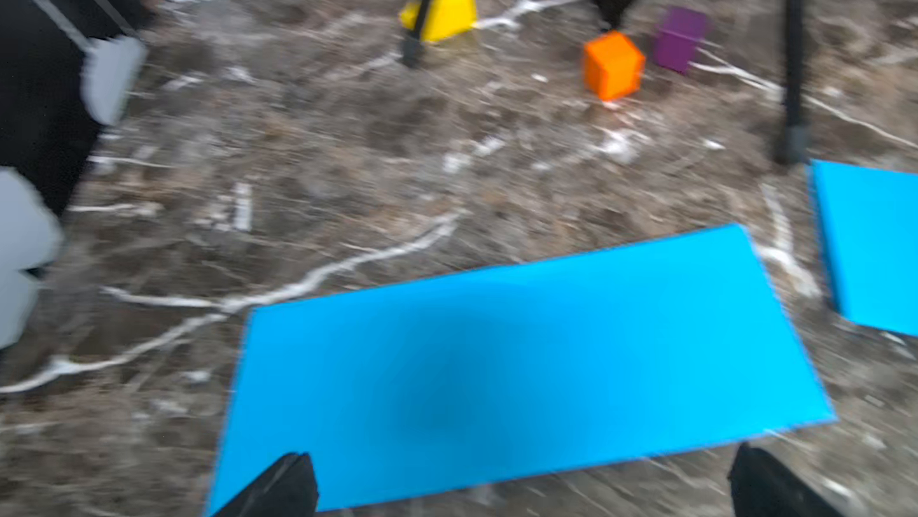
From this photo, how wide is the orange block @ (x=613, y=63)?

Around 43 millimeters.

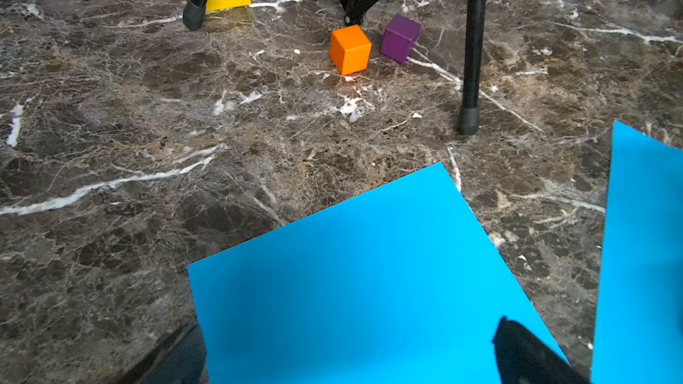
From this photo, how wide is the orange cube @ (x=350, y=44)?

Around 43 millimeters.

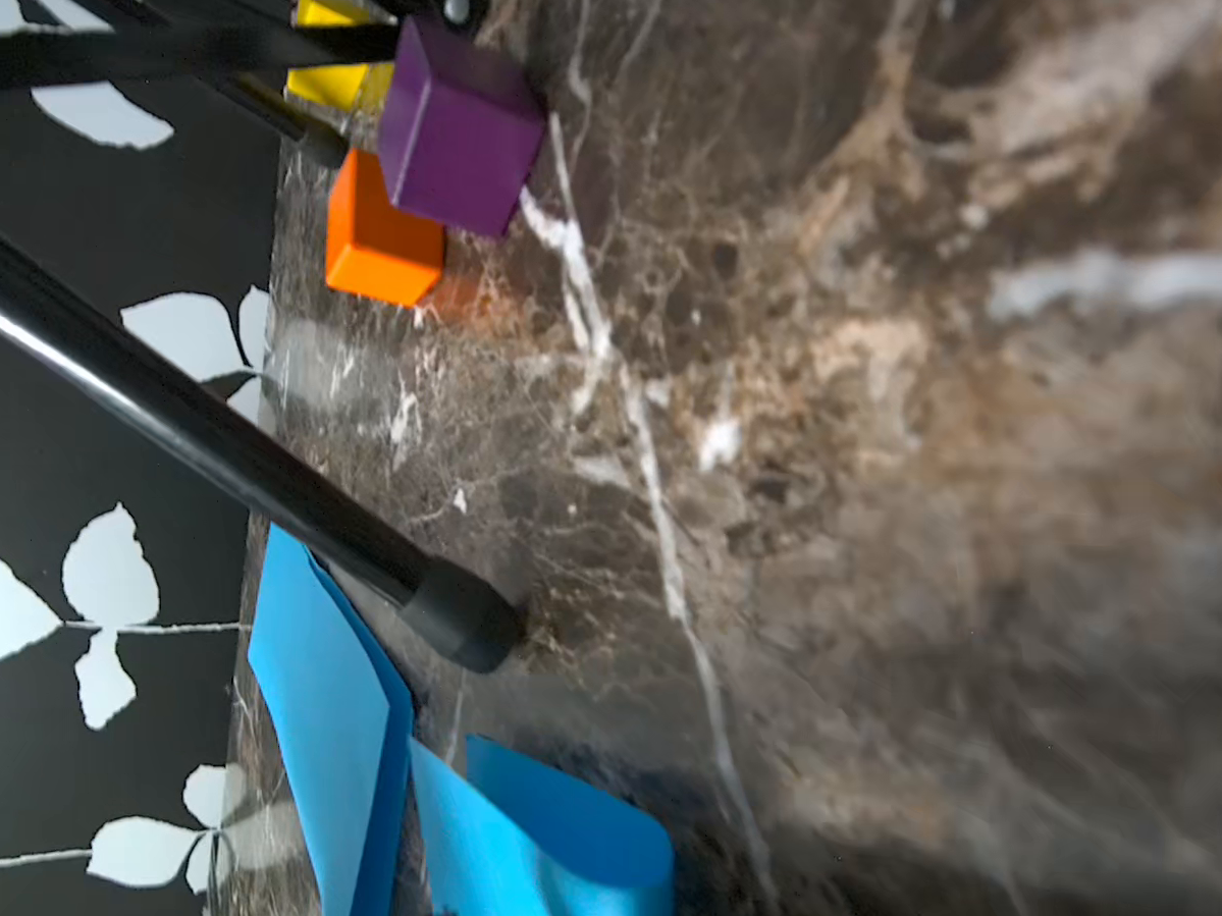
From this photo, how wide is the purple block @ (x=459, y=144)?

Around 36 millimeters.

